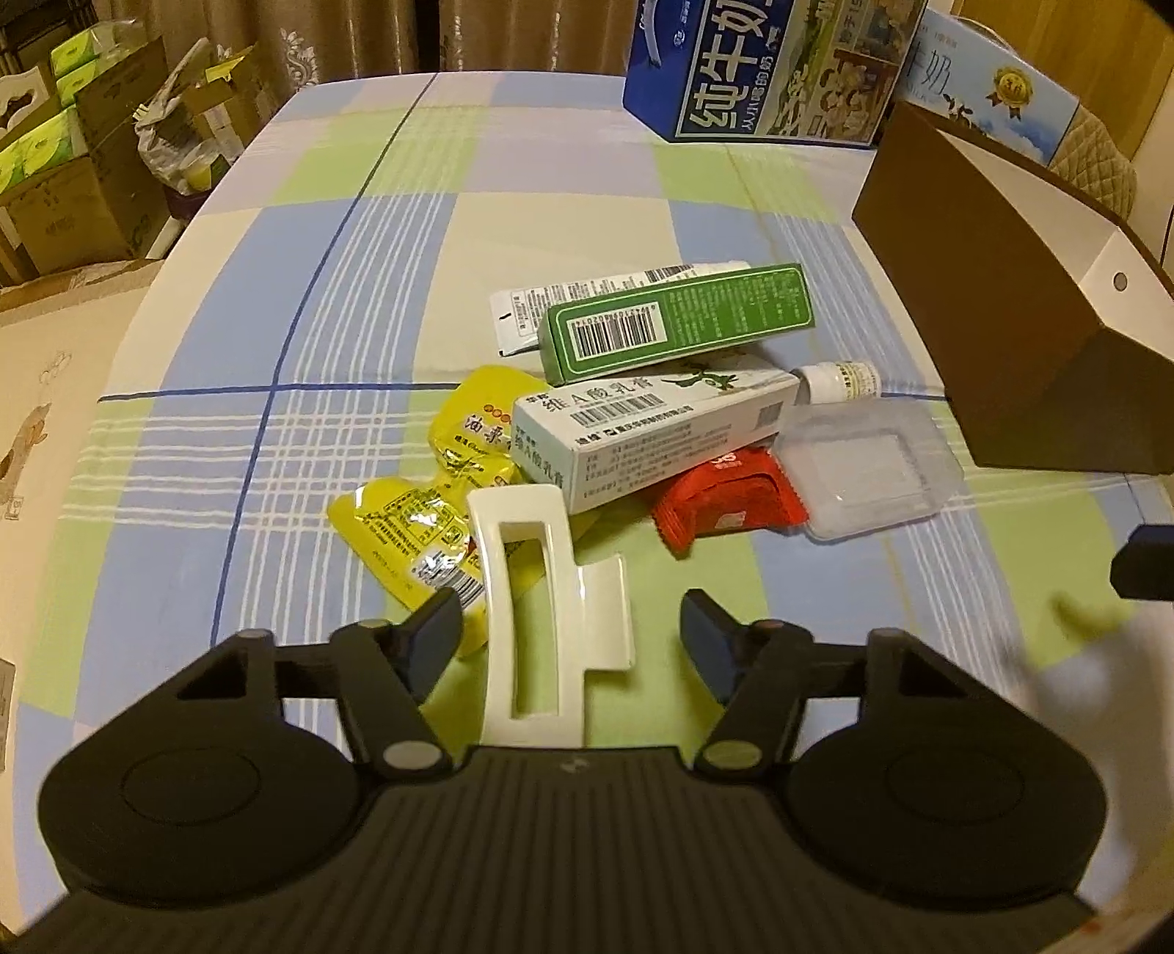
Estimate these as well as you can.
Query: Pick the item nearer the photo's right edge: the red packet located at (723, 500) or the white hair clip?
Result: the red packet
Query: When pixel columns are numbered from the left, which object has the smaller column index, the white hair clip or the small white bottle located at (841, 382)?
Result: the white hair clip
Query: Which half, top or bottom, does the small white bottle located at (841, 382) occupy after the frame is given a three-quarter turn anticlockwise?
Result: bottom
